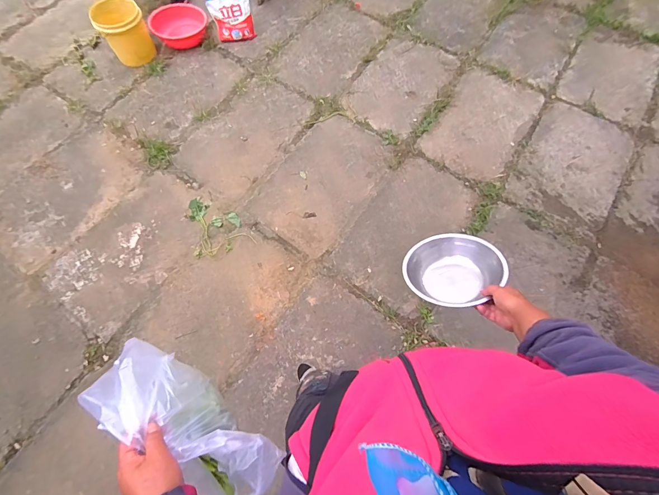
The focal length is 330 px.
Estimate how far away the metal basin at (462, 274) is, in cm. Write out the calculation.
Edge pixels: (402, 270), (509, 271)
Actual size ≈ 25.0 cm
Apparent size = √((509 - 402)² + (271 - 270)²) = 107 px
Depth = focal length × actual size / apparent size = 330 × 25.0 / 107 = 77.1 cm
